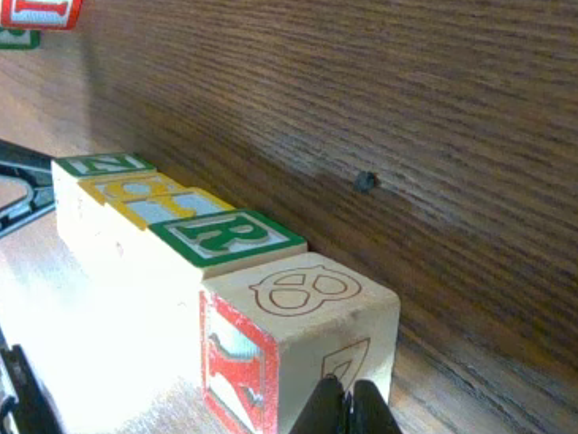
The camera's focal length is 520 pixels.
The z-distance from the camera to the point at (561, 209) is 2.9 inches.
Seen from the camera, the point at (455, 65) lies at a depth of 3.3 inches.
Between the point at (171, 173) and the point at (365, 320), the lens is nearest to the point at (365, 320).
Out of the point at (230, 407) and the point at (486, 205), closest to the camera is the point at (486, 205).
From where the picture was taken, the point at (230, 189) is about 6.1 inches away.
